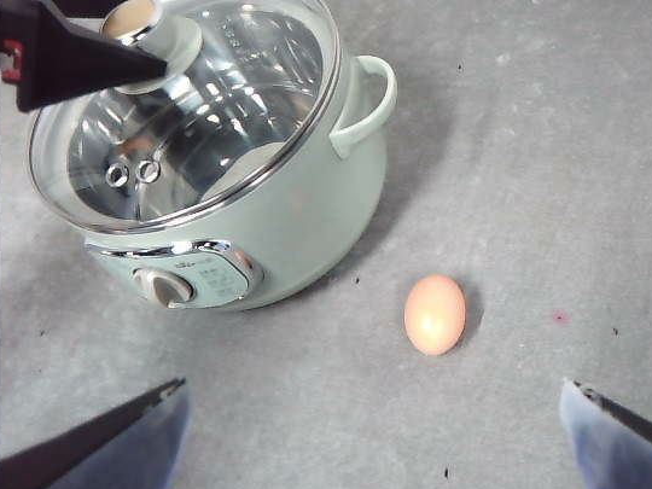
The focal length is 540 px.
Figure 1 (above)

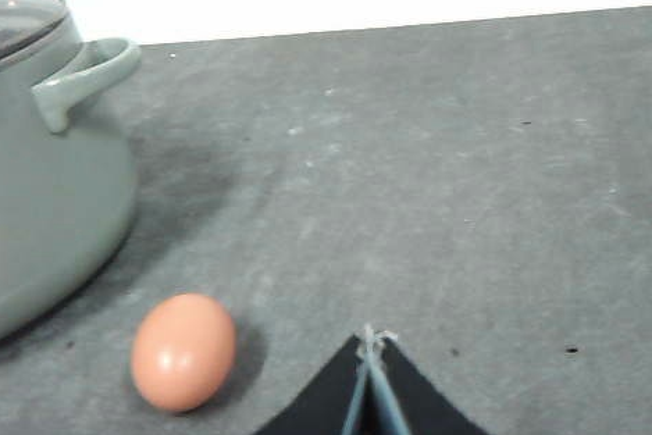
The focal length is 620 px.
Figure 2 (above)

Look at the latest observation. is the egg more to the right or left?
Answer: Left.
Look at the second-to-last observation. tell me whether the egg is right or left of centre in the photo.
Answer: Right.
